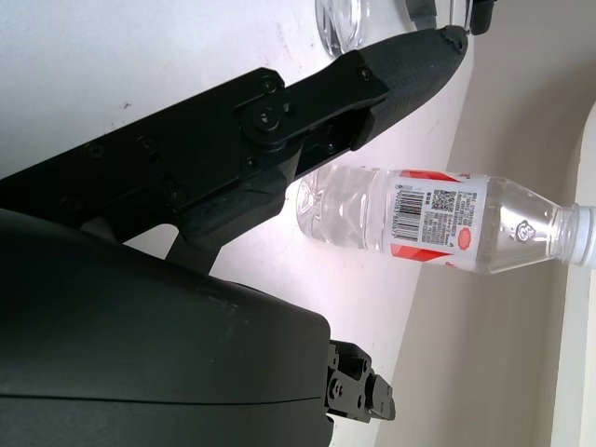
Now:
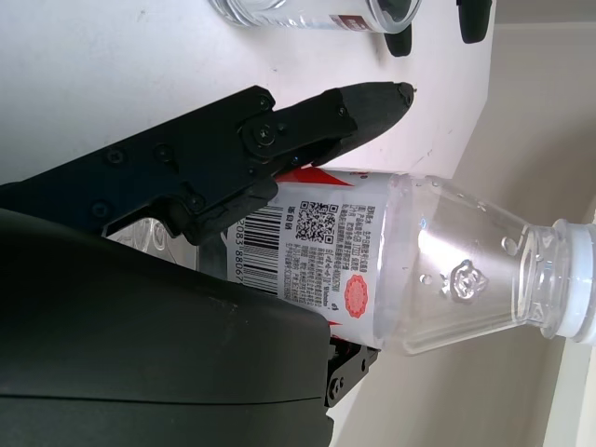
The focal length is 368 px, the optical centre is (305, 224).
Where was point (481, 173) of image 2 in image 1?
[481, 133]
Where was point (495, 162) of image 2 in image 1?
[492, 121]
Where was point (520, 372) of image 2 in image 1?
[538, 301]
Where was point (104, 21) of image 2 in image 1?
[293, 78]
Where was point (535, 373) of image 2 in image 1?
[551, 300]
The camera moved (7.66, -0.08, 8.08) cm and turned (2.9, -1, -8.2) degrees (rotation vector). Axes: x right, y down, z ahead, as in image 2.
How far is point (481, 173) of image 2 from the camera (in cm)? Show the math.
In image 1: (481, 133)
Lens distortion: small
Corrected for the turn = (481, 133) rotated by (-2.9, 1, 8.2) degrees = (497, 178)
Parallax in x = 497 − 481 = 16 px
Pixels from centre = 497 − 305 = 192 px
Depth = (focal length × move right − pixels from centre × move ahead) ÷ parallax = (368 × 7.66 − 192 × 8.08) ÷ 16 = (2818.88 − 1551.36) ÷ 16 = 1267.52 ÷ 16 = 79.2 cm
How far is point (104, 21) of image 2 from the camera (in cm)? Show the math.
In image 1: (293, 78)
Lens distortion: small
Corrected for the turn = (293, 78) rotated by (-2.9, 1, 8.2) degrees = (319, 99)
Parallax in x = 319 − 104 = 215 px
Pixels from centre = 319 − 305 = 14 px
Depth = (focal length × move right − pixels from centre × move ahead) ÷ parallax = (368 × 7.66 − 14 × 8.08) ÷ 215 = (2818.88 − 113.12) ÷ 215 = 2705.76 ÷ 215 = 12.6 cm
